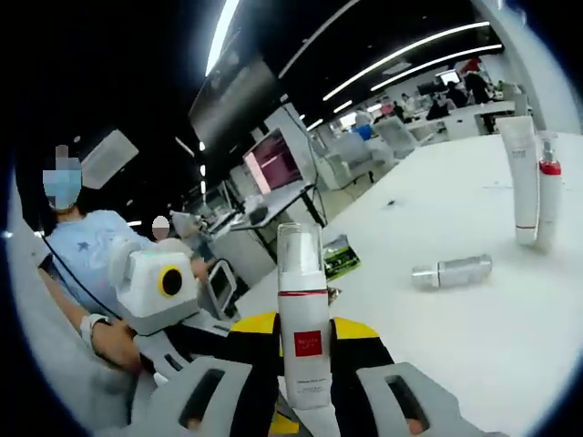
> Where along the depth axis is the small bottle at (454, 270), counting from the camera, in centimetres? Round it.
roughly 19 cm
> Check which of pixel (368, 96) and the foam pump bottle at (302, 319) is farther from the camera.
pixel (368, 96)
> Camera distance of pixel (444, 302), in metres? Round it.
roughly 0.19 m
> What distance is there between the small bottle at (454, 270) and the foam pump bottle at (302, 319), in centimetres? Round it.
roughly 22 cm
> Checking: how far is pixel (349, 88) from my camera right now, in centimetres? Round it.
roughly 417 cm
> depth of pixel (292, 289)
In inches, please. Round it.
roughly 4 in
